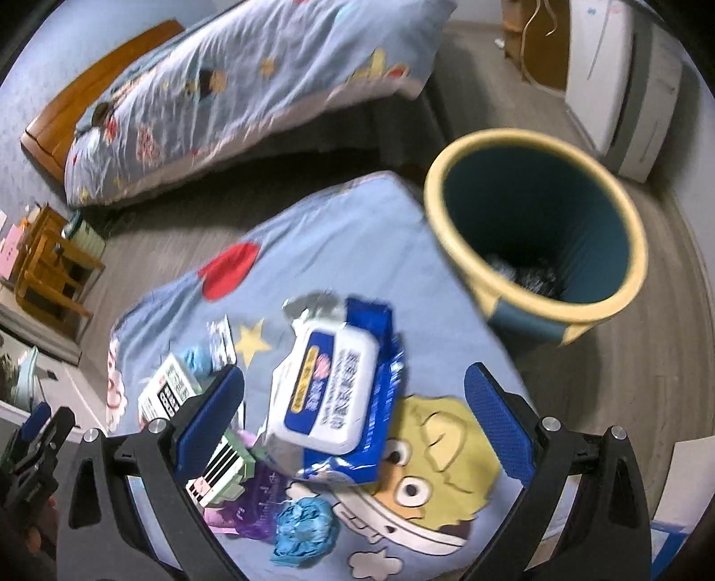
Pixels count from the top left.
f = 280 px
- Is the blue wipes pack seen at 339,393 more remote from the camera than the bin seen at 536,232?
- no
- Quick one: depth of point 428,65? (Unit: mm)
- around 236 millimeters
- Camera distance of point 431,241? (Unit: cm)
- around 25.5 centimeters
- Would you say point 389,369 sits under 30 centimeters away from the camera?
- yes
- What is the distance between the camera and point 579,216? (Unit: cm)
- around 27.6 centimeters
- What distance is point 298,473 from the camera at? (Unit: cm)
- around 16.2 centimeters
